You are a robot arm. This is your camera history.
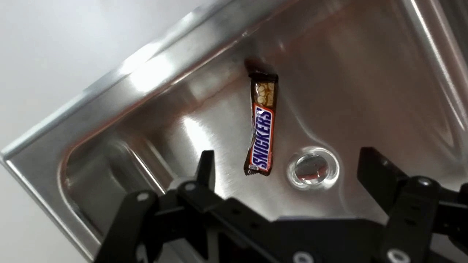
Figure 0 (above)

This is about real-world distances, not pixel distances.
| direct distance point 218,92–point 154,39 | 143 mm |
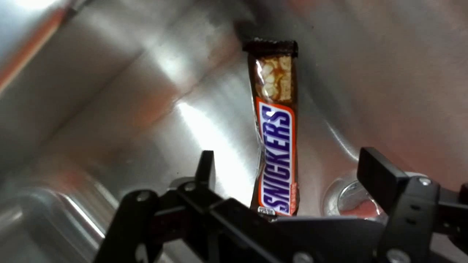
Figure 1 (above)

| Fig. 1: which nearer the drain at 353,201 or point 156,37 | Point 156,37 |
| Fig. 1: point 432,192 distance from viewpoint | 109 mm |
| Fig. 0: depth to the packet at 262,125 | 321 mm |
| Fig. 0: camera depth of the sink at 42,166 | 243 mm |
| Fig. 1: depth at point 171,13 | 175 mm |
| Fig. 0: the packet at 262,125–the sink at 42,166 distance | 225 mm |
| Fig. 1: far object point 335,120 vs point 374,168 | Point 335,120 |
